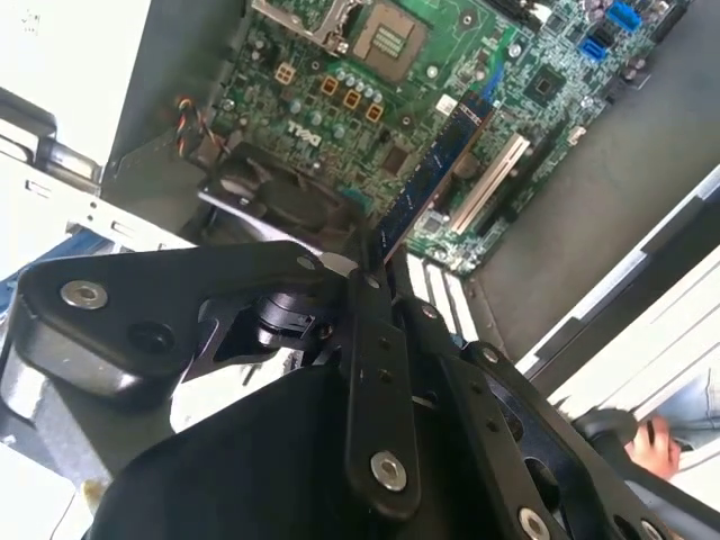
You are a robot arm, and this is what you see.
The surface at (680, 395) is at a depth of 0.789 metres.
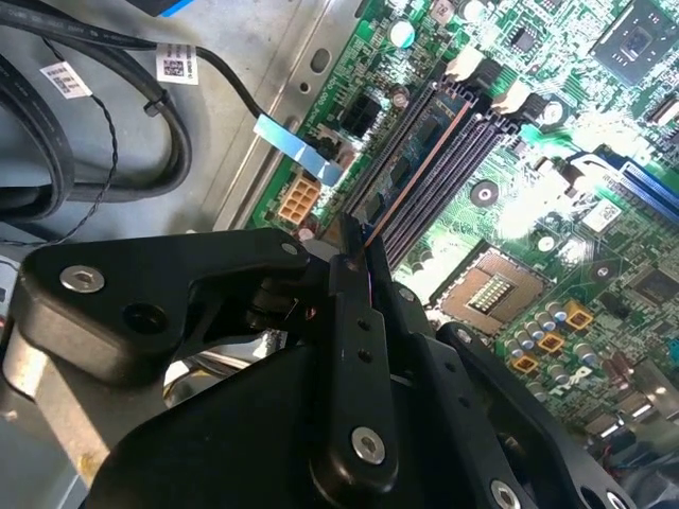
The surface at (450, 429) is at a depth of 0.072 metres.
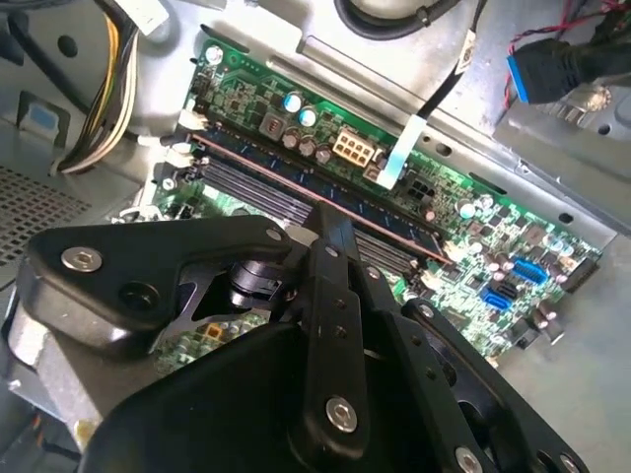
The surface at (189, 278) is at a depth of 0.089 metres.
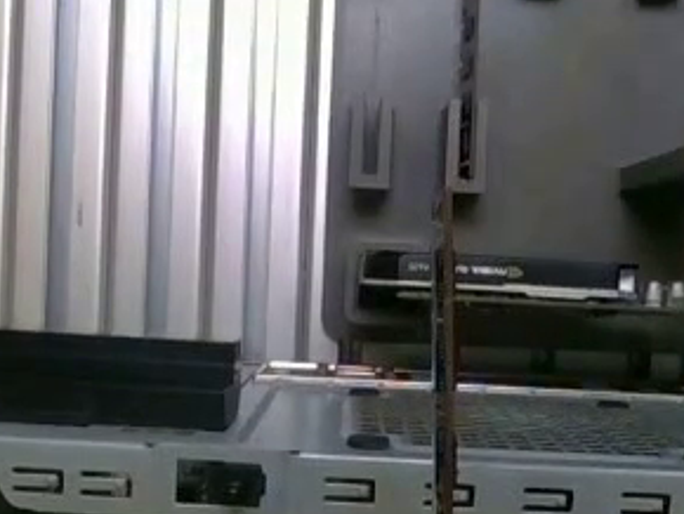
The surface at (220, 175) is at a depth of 0.377 metres.
